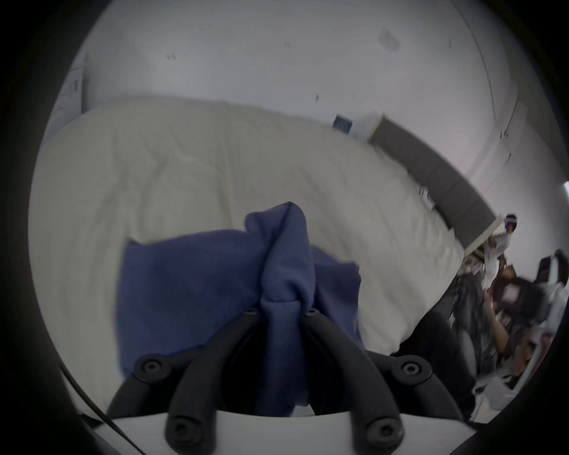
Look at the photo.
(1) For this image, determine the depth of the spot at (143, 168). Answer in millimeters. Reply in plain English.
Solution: Relative to the camera, the spot at (143, 168) sits at a depth of 210 mm.
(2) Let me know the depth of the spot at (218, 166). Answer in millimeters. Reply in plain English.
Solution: The spot at (218, 166) appears at a camera distance of 280 mm.
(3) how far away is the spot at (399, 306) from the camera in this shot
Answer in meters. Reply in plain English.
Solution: Along the camera's viewing axis, the spot at (399, 306) is 0.222 m out.
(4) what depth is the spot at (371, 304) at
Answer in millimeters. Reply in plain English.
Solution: Measured from the camera, the spot at (371, 304) is 207 mm away.
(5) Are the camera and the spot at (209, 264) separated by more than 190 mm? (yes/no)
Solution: No.
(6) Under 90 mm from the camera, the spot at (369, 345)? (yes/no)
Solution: No.
